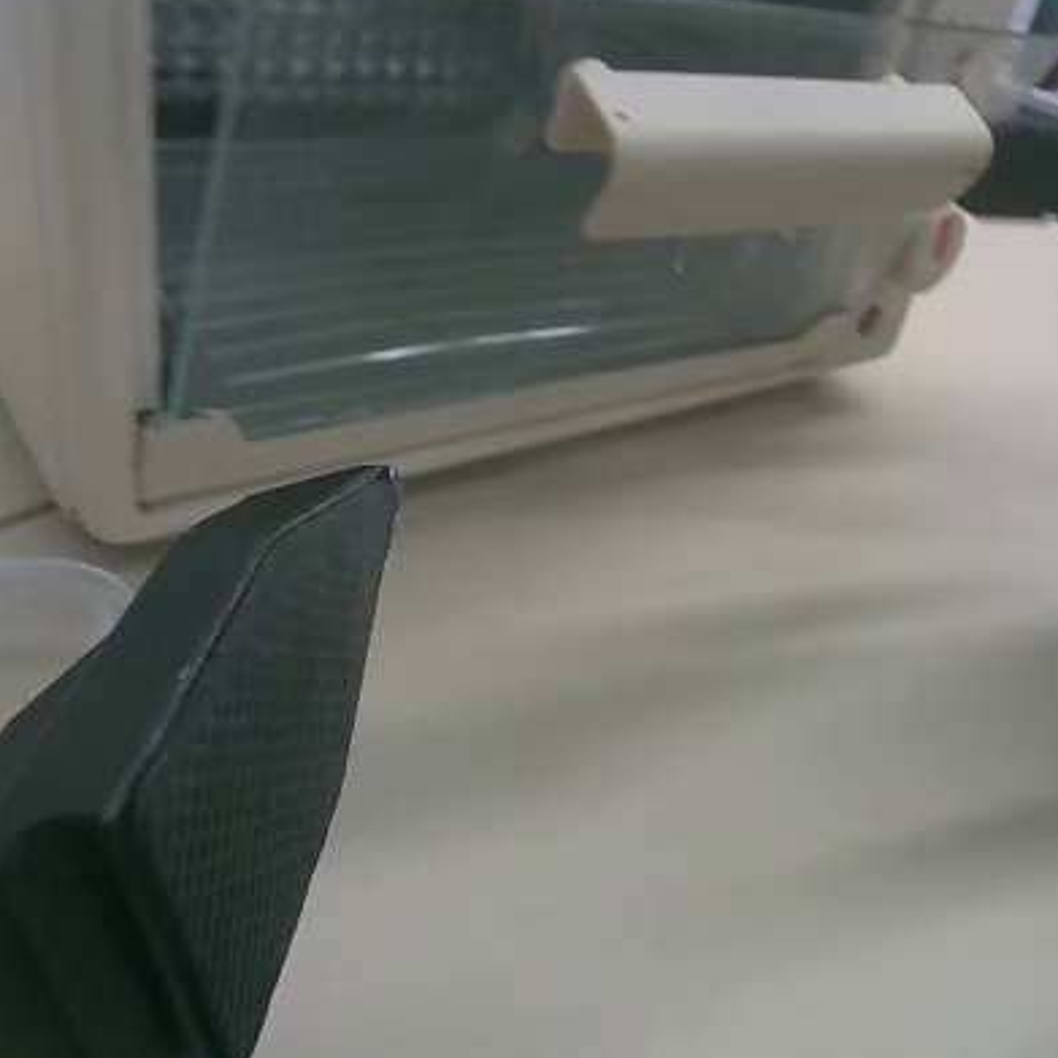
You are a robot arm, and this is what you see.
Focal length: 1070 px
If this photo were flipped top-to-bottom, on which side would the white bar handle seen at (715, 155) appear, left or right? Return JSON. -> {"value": "right"}
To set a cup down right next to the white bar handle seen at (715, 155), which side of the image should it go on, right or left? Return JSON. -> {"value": "right"}
